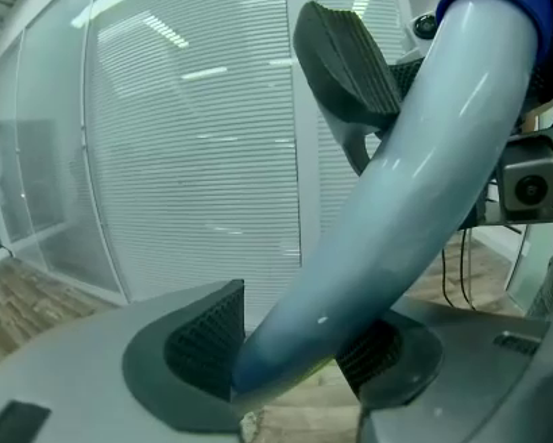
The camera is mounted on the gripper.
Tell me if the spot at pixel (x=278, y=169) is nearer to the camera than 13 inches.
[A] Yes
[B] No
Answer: [B] No
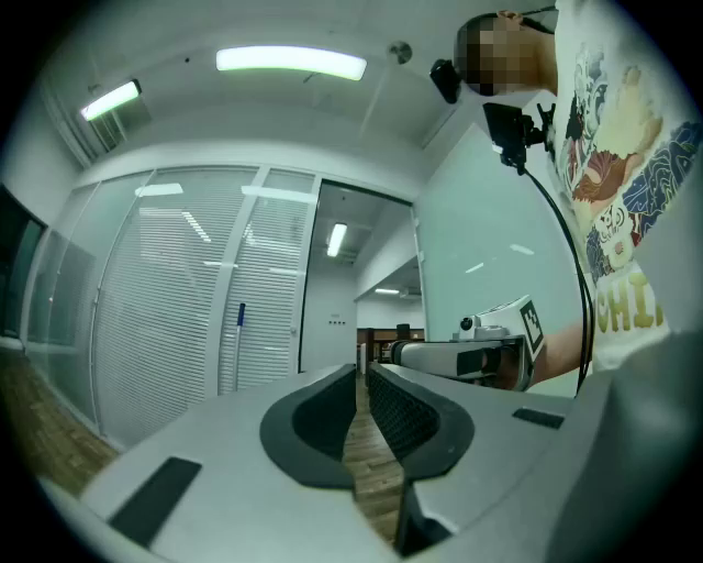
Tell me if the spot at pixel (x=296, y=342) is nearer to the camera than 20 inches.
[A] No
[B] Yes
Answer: [A] No
